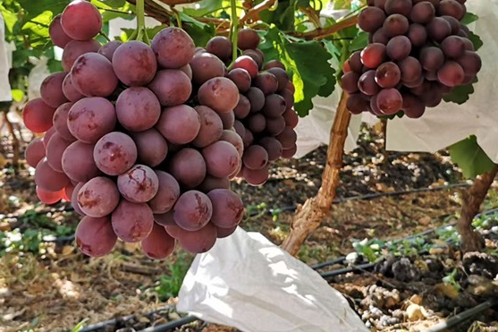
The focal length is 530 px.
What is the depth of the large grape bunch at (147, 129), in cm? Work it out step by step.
Edge pixels: (90, 2), (90, 256)
Actual size ~ 29.7 cm
Apparent size = 256 - 2 = 254 px
Depth = focal length * actual size / apparent size = 530 * 29.7 / 254 = 62.0 cm
